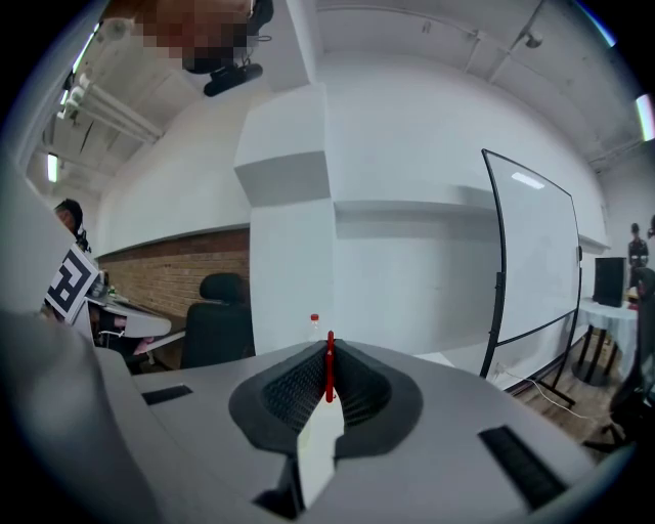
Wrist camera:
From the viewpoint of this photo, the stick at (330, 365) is 9.8 cm away.
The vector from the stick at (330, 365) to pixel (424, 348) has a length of 94.9 cm.
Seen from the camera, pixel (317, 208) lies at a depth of 65.2 cm.
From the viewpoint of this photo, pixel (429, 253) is 76.0 cm away.
